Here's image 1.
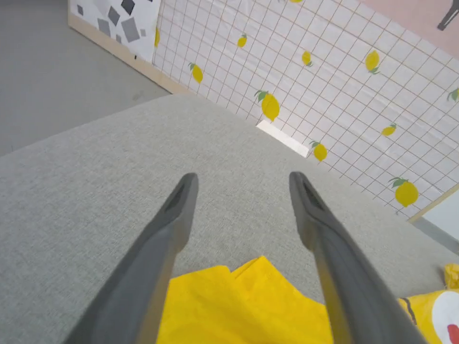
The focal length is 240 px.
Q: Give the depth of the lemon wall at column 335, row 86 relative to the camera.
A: Approximately 746 millimetres.
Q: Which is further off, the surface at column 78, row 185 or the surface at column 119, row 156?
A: The surface at column 119, row 156 lies farther out.
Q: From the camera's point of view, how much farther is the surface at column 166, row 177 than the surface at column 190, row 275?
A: Approximately 80 millimetres.
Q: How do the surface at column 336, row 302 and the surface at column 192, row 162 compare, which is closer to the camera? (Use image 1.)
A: That's the surface at column 336, row 302.
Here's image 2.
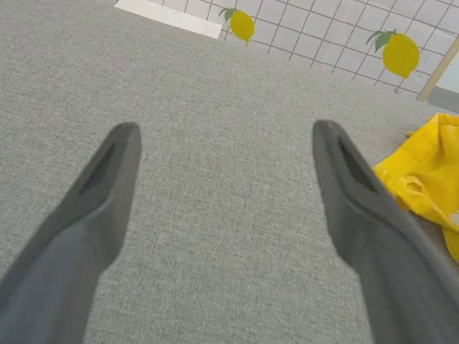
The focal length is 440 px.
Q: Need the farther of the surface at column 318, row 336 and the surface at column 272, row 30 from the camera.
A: The surface at column 272, row 30 is farther.
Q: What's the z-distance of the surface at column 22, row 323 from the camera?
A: Maybe 64 millimetres.
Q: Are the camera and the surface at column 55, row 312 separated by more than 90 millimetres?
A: no
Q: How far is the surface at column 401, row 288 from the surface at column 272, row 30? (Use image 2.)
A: ~866 millimetres
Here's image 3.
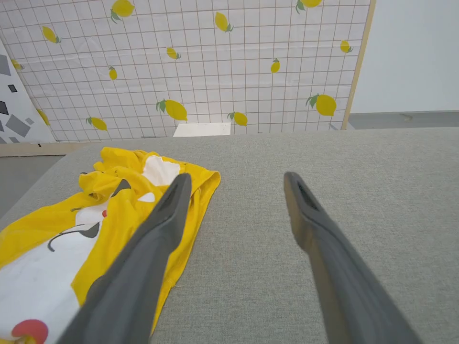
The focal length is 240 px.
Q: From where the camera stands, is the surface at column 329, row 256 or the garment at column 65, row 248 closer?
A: It's the surface at column 329, row 256.
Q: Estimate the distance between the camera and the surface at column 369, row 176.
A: Its depth is about 310 millimetres.
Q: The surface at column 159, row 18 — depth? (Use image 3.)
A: The depth is 712 millimetres.
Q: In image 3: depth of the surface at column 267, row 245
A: Depth: 240 millimetres.
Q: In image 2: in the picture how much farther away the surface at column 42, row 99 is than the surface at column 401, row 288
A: 189 millimetres, approximately.
